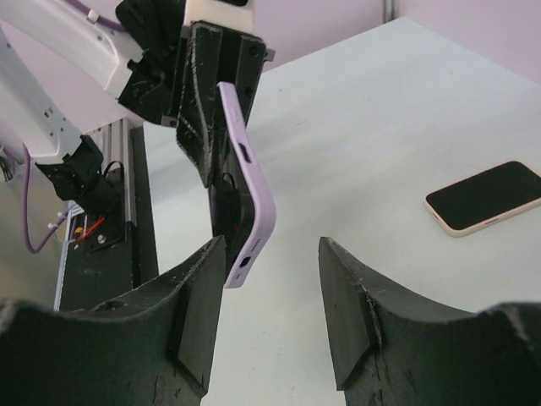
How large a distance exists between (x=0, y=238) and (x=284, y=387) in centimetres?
63.4

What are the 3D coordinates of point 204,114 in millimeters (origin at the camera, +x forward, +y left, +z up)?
(255, 54, 70)

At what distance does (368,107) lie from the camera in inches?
24.70

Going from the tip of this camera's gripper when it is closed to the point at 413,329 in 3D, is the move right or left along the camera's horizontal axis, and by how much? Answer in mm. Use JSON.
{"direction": "right", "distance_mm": 22}

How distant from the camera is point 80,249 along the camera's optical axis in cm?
56.1

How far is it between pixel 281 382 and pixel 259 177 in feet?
0.91

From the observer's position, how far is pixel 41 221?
0.65 meters

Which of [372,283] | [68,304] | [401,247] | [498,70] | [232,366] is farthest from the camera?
[498,70]

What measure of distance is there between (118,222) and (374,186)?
43.3 cm

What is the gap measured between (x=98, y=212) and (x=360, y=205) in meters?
0.45

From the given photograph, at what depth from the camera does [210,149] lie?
25.1 cm

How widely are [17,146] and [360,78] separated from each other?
0.81 meters

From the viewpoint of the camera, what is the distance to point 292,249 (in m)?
0.47

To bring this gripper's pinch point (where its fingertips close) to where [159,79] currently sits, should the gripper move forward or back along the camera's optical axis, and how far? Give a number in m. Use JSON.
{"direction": "forward", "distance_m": 0.208}

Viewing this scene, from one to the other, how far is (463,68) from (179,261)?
2.082 feet

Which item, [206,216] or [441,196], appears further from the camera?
[206,216]

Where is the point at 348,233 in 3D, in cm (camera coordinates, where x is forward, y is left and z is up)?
(46.0, -10.3, -4.0)

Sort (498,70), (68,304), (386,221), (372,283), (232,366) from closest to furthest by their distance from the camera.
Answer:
(372,283)
(232,366)
(386,221)
(68,304)
(498,70)

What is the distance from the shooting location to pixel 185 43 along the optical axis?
273 mm

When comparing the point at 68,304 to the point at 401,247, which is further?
the point at 68,304

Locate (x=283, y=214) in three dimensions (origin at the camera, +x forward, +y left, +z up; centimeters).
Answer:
(51.1, -1.4, -1.5)

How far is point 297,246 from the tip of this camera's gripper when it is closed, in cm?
32.4

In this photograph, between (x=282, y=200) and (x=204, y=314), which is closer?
(x=204, y=314)

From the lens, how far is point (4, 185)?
2.523ft

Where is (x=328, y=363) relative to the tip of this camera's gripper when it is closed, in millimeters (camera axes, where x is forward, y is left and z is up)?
(213, -61, -158)

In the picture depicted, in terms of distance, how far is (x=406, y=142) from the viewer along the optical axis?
546mm

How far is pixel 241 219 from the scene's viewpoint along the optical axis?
7.00 inches
